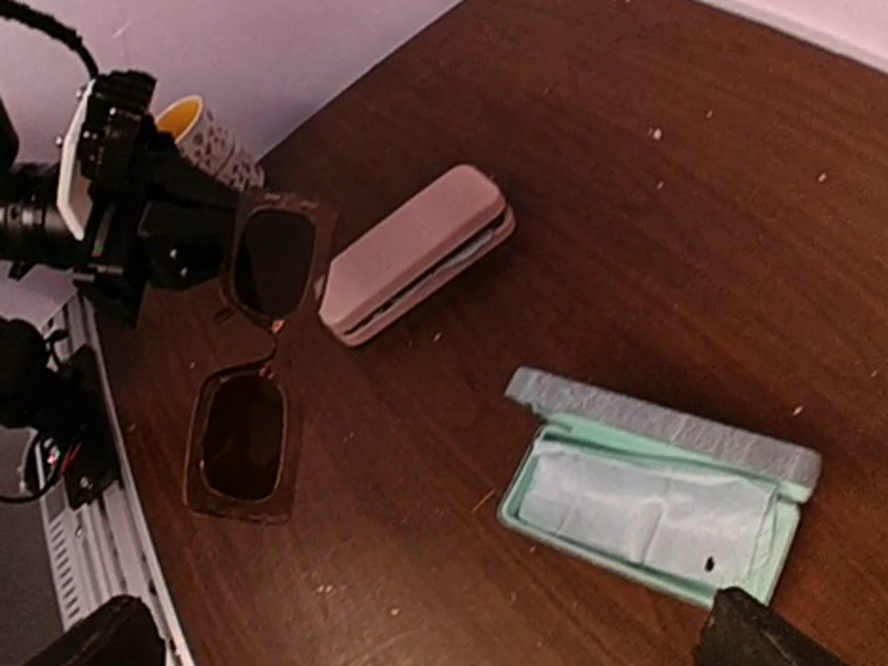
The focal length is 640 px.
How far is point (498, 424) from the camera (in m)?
0.405
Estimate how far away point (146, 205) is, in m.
0.287
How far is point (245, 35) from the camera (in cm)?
67.9
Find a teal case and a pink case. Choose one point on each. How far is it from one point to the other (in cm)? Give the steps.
Teal case: at (595, 422), depth ≈ 29.4 cm
Pink case: at (461, 216), depth ≈ 46.6 cm
Gap across the image ≈ 13.0 cm
Depth gap = 46.6 - 29.4 = 17.2 cm
Total distance = √(gap across the image² + depth gap²) = √(13.0² + 17.2²) = 21.6 cm
